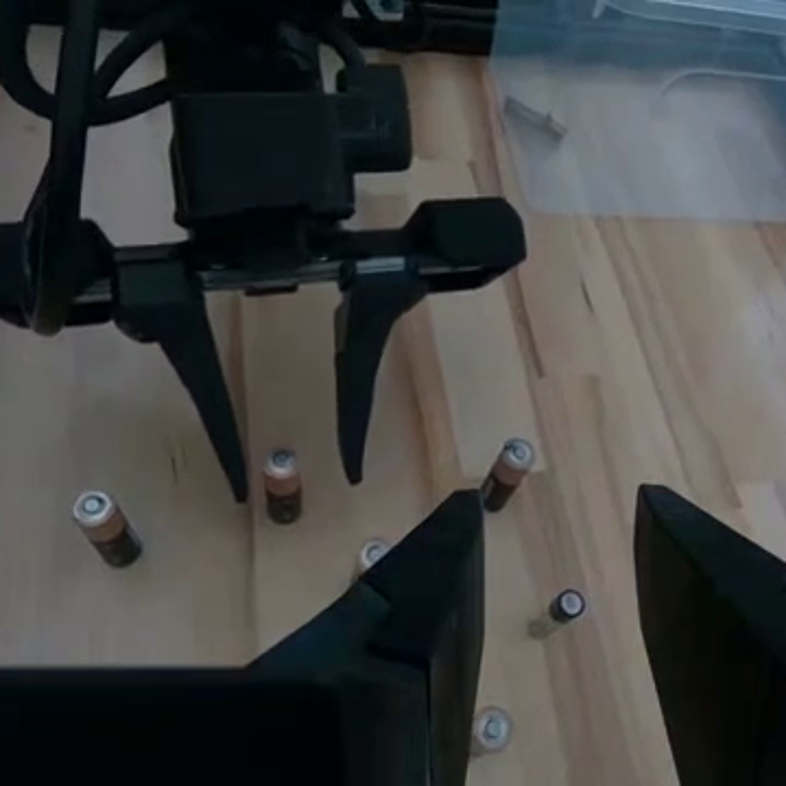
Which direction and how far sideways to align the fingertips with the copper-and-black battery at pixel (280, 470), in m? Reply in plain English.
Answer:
The lateral shift required before the jaws line up with the copper-and-black battery at pixel (280, 470) is 0.082 metres left.
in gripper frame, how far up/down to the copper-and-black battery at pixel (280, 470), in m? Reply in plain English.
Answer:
For the arm to point straight at the copper-and-black battery at pixel (280, 470), its up/down shift in gripper coordinates is 0.060 metres down.
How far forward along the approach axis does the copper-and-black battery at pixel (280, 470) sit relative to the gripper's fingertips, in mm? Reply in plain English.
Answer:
In the pointing direction, the distance still to close between the jaws and the copper-and-black battery at pixel (280, 470) is 136 millimetres.
